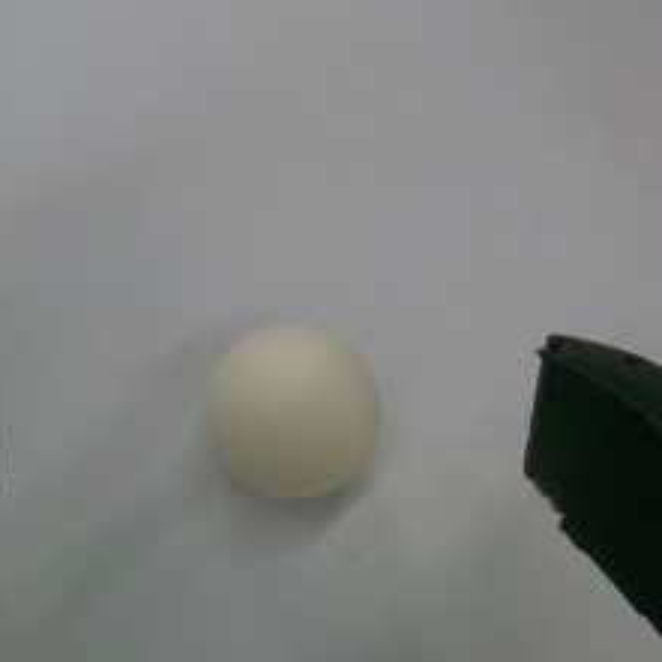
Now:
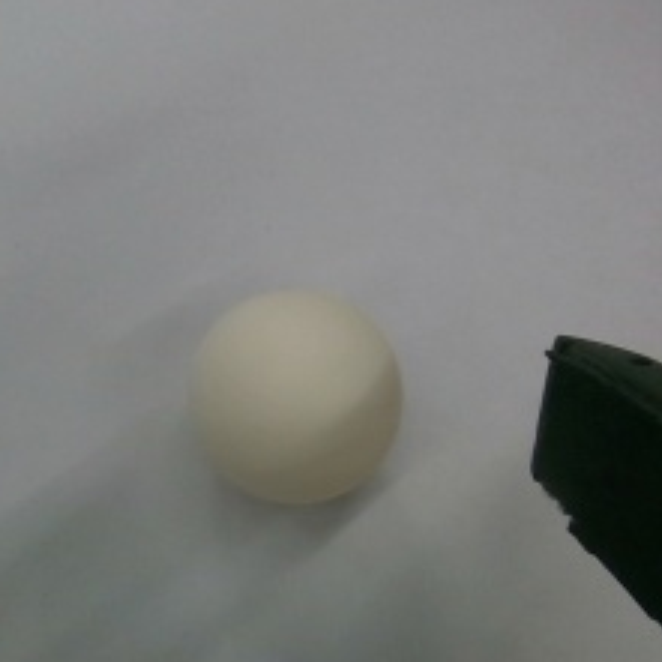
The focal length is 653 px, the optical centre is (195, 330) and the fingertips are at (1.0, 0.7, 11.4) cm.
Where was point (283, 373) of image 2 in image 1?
[283, 390]
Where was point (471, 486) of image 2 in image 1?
[449, 489]
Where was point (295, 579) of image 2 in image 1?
[293, 568]
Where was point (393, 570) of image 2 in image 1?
[381, 560]
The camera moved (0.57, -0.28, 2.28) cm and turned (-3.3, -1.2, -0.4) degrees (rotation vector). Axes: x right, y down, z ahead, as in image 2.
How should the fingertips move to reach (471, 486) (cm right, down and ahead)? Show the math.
Same point in image 1: (449, 489)
Lens distortion: small
Corrected for the turn = (449, 489) rotated by (3.3, 1.2, 0.4) degrees = (461, 453)
Parallax in y = 453 - 486 = -33 px
Pixels from centre = 453 - 330 = 123 px
Depth = (focal length * move down - pixels from centre * move ahead) / parallax = (653 * (-0.28) - 123 * 2.28) / (-33) = (-182.84 - 280.44) / (-33) = -463.28 / (-33) = 14.0 cm
Right of the camera = (x - centre x) * depth / focal length = (471 - 195) * 14.0 / 653 = 5.9 cm
Down from the camera = (y - centre y) * depth / focal length = (486 - 330) * 14.0 / 653 = 3.3 cm
From the fingertips = (right, down, depth) - fingertips = (5.9, 3.3, 14.0) - (1.0, 0.7, 11.4) = (4.9, 2.6, 2.6) cm
If I closed now, would that point be between the fingertips? no
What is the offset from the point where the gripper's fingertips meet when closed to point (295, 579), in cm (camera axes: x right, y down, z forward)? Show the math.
Same point in image 1: (293, 568)
Lens distortion: small
Corrected for the turn = (293, 568) rotated by (3.3, 1.2, 0.4) degrees = (304, 528)
Parallax in y = 528 - 579 = -51 px
Pixels from centre = 528 - 330 = 198 px
Depth = (focal length * move down - pixels from centre * move ahead) / parallax = (653 * (-0.28) - 198 * 2.28) / (-51) = (-182.84 - 451.44) / (-51) = -634.28 / (-51) = 12.4 cm
Right of the camera = (x - centre x) * depth / focal length = (295 - 195) * 12.4 / 653 = 1.9 cm
Down from the camera = (y - centre y) * depth / focal length = (579 - 330) * 12.4 / 653 = 4.7 cm
From the fingertips = (right, down, depth) - fingertips = (1.9, 4.7, 12.4) - (1.0, 0.7, 11.4) = (0.9, 4.0, 1.0) cm
If I closed now, would that point be between the fingertips? no
